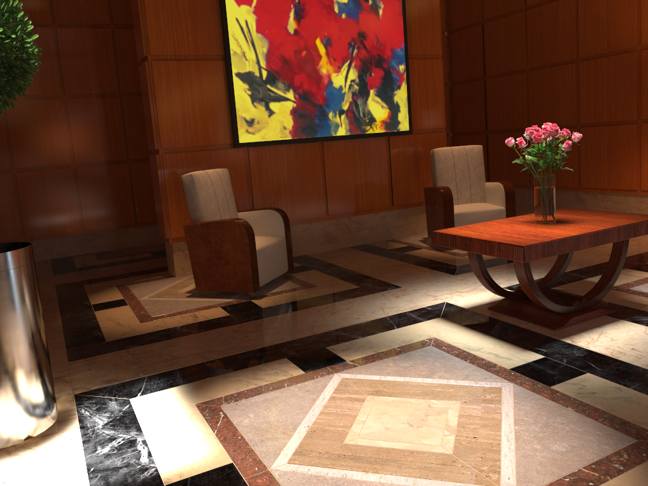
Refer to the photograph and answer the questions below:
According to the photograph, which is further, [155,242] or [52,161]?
[155,242]

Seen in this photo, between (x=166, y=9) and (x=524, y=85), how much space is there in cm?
501

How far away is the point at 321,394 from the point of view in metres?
2.52

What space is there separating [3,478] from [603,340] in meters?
2.76

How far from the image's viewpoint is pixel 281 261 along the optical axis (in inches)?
182

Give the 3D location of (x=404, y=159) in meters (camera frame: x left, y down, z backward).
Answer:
(-0.87, -0.66, -6.11)

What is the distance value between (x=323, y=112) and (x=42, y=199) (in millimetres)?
3484

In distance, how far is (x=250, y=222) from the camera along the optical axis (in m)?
4.82

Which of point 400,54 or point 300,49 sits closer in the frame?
point 300,49

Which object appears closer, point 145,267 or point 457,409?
point 457,409

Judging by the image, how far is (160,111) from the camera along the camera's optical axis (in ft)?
16.0

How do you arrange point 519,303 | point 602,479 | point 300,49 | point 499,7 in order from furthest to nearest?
point 499,7 → point 300,49 → point 519,303 → point 602,479

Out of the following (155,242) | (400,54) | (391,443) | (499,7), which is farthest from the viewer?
(499,7)

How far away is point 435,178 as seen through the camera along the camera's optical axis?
5.78 m

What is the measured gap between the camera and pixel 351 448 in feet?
6.75

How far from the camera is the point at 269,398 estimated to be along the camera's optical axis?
8.28ft

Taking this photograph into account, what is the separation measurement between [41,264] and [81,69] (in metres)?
2.30

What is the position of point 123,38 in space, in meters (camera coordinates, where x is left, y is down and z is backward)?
(2.40, -2.19, -6.73)

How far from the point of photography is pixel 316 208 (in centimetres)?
567

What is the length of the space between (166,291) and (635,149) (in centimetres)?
536

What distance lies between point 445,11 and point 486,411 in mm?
7883

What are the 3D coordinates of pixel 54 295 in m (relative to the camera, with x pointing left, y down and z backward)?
(2.30, 0.64, -4.79)

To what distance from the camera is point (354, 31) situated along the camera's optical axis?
562 cm
